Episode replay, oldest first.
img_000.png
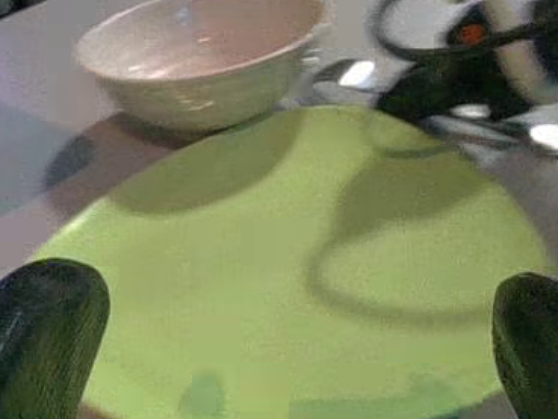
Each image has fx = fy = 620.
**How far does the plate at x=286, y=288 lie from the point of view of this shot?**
Relative to the camera, the plate at x=286, y=288 sits at a depth of 0.269 meters.

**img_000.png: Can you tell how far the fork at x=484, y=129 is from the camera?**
Measured from the camera, the fork at x=484, y=129 is 0.357 meters away.

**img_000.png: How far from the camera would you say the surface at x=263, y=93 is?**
From the lens, the surface at x=263, y=93 is about 0.353 meters away.

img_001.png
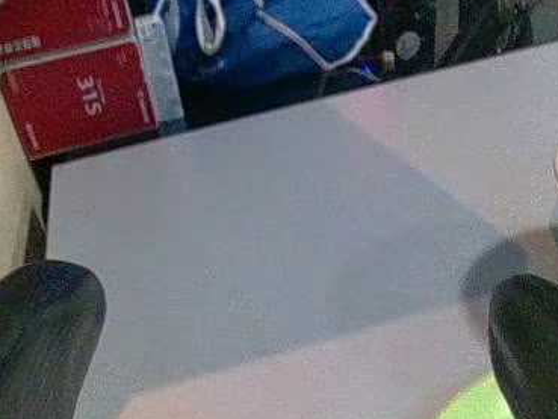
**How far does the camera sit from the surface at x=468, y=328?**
Seen from the camera, the surface at x=468, y=328 lies at a depth of 0.321 meters.

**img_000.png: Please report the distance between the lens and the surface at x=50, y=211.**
Looking through the camera, the surface at x=50, y=211 is about 0.352 meters away.

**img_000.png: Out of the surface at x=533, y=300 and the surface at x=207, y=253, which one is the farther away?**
Seen from the camera, of the surface at x=533, y=300 and the surface at x=207, y=253 the further one is the surface at x=207, y=253.

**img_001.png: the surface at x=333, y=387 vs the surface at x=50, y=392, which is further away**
Seen from the camera, of the surface at x=333, y=387 and the surface at x=50, y=392 the further one is the surface at x=333, y=387.

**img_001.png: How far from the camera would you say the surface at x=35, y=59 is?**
The range from the camera to the surface at x=35, y=59 is 0.642 meters.

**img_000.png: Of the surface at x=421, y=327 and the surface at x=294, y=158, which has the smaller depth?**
Looking at the surface at x=421, y=327 and the surface at x=294, y=158, the camera sits closer to the surface at x=421, y=327.

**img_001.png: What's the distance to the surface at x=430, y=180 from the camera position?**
Seen from the camera, the surface at x=430, y=180 lies at a depth of 0.475 meters.

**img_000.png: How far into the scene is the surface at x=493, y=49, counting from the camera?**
The camera is separated from the surface at x=493, y=49 by 0.307 meters.

